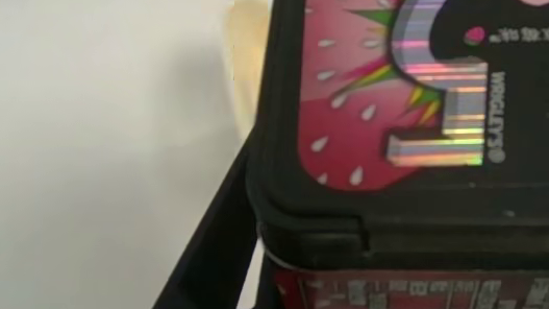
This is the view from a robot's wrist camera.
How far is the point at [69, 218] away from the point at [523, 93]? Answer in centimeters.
38.3 cm
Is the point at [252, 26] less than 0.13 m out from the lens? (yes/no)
no
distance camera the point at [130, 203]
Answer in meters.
0.421 m
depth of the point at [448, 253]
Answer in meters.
0.074 m
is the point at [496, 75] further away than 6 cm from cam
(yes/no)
yes
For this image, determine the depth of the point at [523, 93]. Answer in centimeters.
7.6 cm
